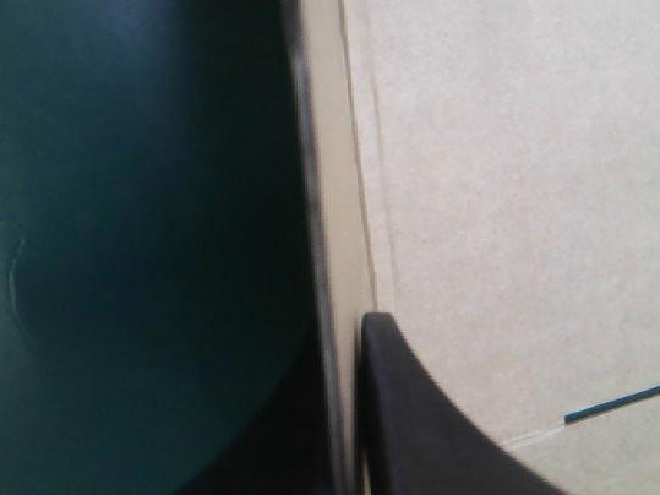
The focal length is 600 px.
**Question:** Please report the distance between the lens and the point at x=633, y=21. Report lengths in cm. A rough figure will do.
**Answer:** 18 cm.

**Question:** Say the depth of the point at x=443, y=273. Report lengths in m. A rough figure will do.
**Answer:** 0.18 m.

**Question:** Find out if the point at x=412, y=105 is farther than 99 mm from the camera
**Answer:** Yes.

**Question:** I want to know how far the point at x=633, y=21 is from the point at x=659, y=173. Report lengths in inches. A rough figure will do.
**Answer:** 2 in.

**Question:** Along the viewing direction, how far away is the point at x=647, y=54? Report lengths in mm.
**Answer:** 182 mm.

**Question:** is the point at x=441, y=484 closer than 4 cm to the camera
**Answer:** No.

